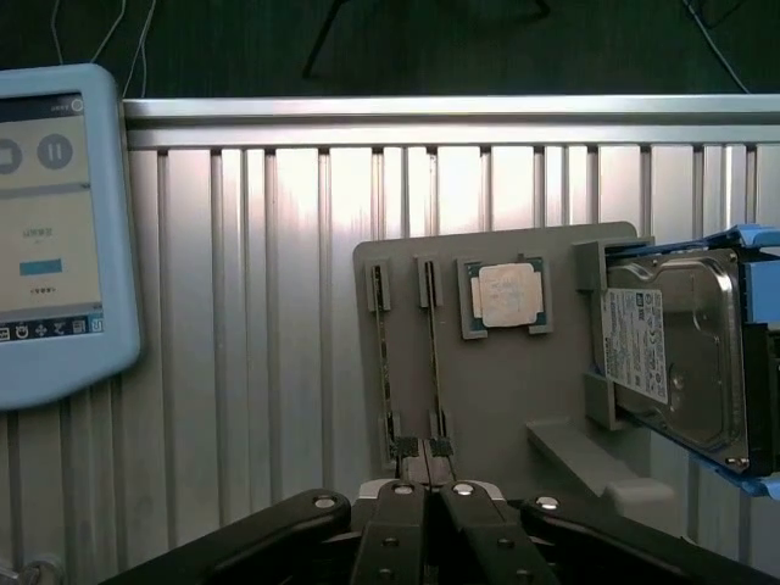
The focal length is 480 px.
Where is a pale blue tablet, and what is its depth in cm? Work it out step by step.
Location: (50, 230)
Edges: (70, 65), (70, 394)
Span in the image = 394 − 65 = 329 px
Actual span ≈ 22.3 cm
Depth = focal length × actual span / span in the image = 480 × 22.3 / 329 = 32.5 cm
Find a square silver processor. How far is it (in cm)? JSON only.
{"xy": [505, 297], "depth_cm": 33.5}
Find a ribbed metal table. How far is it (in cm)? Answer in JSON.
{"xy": [267, 305], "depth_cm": 35.6}
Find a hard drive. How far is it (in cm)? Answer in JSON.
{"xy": [670, 354], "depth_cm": 24.8}
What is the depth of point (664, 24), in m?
1.181
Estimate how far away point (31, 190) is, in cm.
32.4
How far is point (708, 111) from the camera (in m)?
0.352
